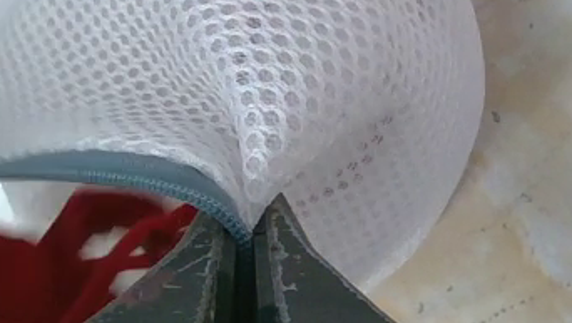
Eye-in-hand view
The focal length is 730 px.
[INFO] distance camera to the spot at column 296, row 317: 8.3 cm.
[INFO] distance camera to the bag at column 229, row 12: 14.7 cm.
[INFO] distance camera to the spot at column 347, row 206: 16.5 cm.
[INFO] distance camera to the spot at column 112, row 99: 15.7 cm.
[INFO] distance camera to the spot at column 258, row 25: 14.5 cm.
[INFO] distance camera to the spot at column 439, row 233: 20.8 cm.
